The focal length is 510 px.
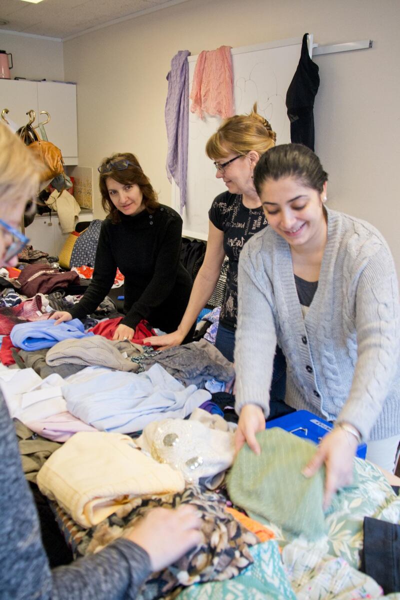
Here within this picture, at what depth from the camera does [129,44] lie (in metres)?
4.76

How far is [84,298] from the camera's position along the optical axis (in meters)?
2.43

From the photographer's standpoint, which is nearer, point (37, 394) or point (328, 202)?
point (37, 394)

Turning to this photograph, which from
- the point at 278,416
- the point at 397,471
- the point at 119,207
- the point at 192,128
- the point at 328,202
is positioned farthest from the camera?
the point at 192,128

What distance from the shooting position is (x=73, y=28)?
531 centimetres

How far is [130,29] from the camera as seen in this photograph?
4.72 m

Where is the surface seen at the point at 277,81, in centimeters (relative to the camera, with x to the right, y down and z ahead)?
(50, -141, 329)

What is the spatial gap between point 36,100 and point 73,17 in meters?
0.96

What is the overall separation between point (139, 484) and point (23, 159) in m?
0.65

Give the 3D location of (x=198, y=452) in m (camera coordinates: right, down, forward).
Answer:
(0.00, 0.34, 1.13)

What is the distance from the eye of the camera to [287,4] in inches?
128

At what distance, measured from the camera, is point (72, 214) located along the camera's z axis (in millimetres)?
5516

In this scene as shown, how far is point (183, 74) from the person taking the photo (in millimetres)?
3971

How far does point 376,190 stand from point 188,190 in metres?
1.71

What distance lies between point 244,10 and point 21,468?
12.2ft

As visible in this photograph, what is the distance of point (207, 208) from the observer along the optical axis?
409cm

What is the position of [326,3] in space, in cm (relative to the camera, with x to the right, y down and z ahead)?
(75, -177, 303)

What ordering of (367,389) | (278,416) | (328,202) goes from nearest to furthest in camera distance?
(367,389)
(278,416)
(328,202)

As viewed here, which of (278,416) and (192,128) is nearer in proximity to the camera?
(278,416)

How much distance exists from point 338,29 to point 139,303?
2.08m

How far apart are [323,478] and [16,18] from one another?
5.38 metres

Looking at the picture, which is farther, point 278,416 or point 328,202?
point 328,202

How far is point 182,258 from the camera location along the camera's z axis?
13.6ft
